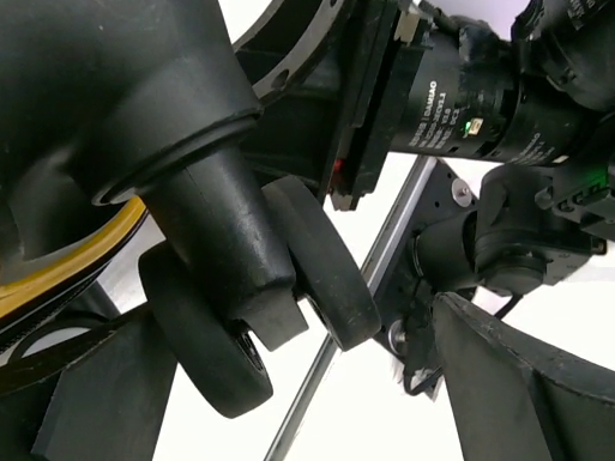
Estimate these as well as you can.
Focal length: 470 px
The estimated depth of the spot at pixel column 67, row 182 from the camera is 9.8 cm.
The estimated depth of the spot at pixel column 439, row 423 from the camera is 39.5 cm.
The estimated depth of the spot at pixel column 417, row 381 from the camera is 38.1 cm.
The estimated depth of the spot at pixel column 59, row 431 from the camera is 8.2 cm.
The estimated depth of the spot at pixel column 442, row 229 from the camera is 38.1 cm.
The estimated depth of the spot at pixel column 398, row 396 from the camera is 37.7 cm.
